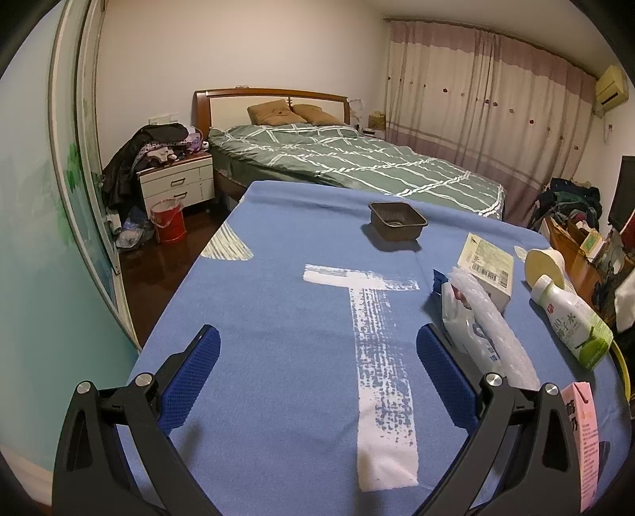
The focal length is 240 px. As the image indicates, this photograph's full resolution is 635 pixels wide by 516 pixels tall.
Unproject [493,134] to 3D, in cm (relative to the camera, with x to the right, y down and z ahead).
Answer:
(209.4, -149.4, 199.1)

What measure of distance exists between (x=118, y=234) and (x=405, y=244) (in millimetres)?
1815

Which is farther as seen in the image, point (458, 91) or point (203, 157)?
point (458, 91)

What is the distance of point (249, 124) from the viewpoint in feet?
6.008

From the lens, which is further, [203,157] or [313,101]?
[313,101]

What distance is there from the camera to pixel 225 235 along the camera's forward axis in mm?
276

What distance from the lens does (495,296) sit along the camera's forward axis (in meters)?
0.203

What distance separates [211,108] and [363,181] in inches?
61.75

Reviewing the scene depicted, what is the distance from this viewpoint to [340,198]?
0.368 meters

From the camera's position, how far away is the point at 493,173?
7.110 feet

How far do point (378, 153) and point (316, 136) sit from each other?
0.566 m

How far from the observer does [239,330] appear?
0.178 metres

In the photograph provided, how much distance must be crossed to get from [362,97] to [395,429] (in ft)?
11.776

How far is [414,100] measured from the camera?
8.247 feet

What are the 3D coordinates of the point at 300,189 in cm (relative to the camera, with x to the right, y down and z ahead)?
(-2.2, -11.3, 37.3)

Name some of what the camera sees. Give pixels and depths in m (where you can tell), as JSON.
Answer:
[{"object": "green-and-white bottle", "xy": [572, 324]}, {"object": "cardboard box", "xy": [486, 264], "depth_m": 0.235}, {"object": "blue cloth", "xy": [278, 318], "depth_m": 0.194}, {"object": "brown plastic tray", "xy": [397, 220]}, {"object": "paper cup", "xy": [545, 264]}, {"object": "plastic wrapper", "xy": [476, 330], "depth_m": 0.151}]

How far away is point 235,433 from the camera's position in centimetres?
11.5

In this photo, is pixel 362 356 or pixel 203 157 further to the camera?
pixel 203 157
